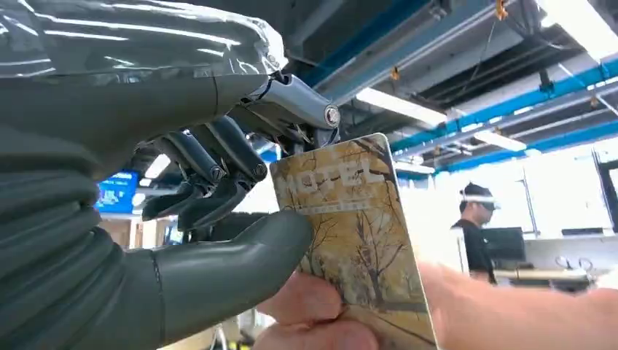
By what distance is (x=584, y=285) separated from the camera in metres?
1.828

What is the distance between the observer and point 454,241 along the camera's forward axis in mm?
485
